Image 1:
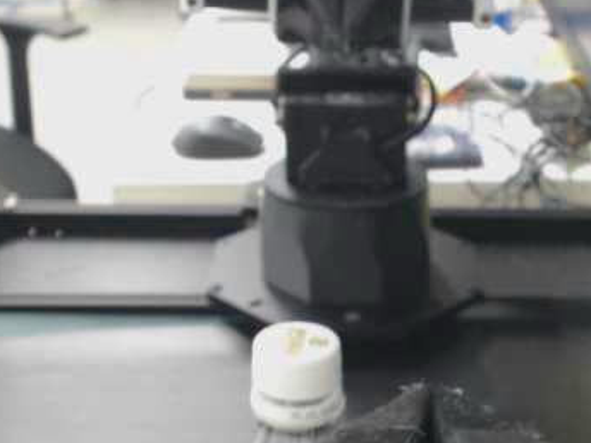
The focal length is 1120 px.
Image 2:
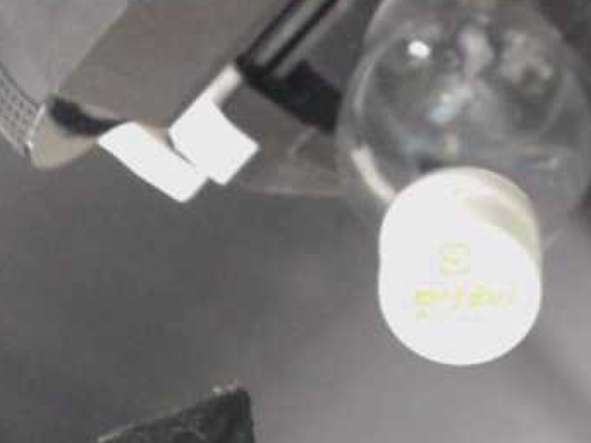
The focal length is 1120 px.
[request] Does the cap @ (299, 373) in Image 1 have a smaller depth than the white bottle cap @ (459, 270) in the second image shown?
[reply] No
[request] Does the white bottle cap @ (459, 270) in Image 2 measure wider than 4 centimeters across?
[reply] No
